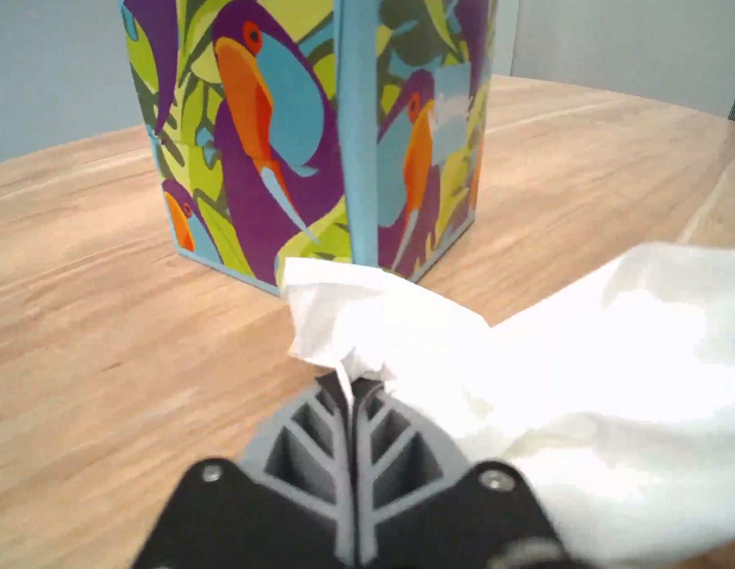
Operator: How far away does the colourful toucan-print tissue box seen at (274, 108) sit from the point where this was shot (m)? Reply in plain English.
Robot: It's about 0.114 meters away.
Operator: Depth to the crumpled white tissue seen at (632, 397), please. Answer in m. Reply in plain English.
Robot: That's 0.111 meters.
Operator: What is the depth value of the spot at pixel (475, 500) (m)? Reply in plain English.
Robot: Approximately 0.067 meters.
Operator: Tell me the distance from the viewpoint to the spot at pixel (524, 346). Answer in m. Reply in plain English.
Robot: Its depth is about 0.129 meters.
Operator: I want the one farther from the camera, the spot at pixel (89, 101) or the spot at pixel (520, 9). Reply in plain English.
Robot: The spot at pixel (520, 9) is farther.
